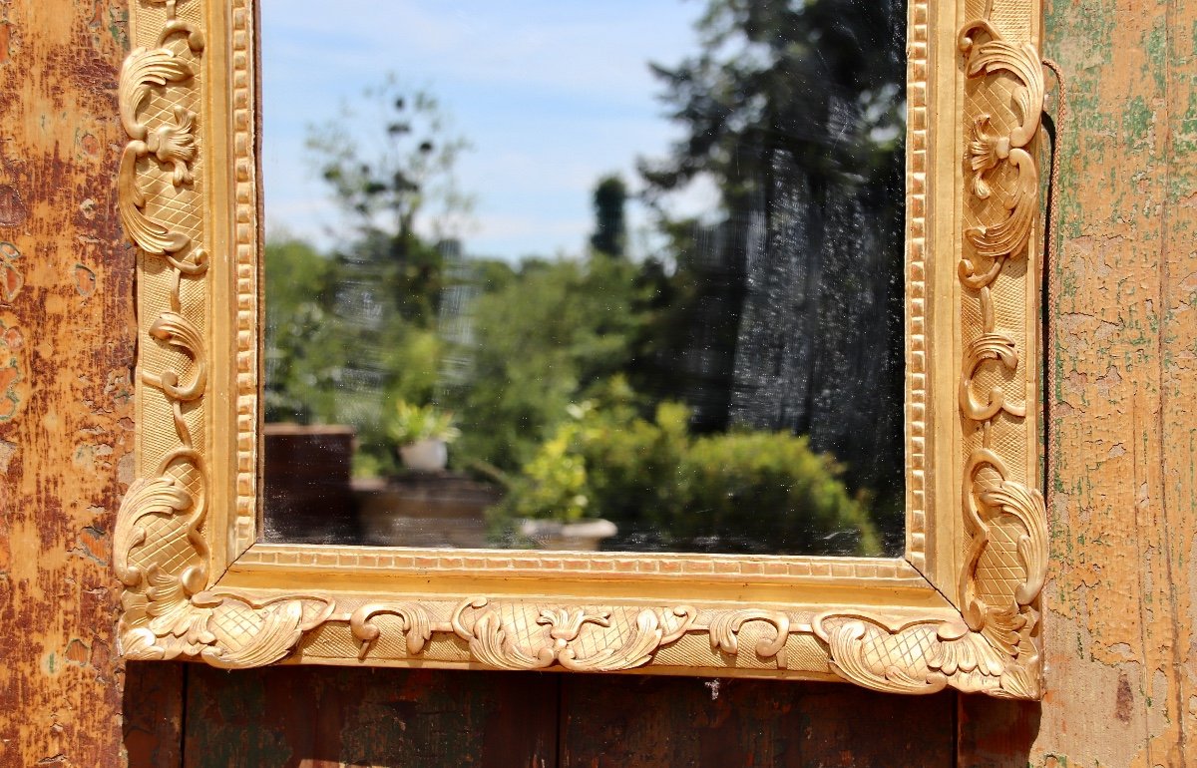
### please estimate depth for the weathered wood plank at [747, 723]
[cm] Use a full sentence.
Seen from the camera, the weathered wood plank at [747, 723] lies at a depth of 60.5 centimetres.

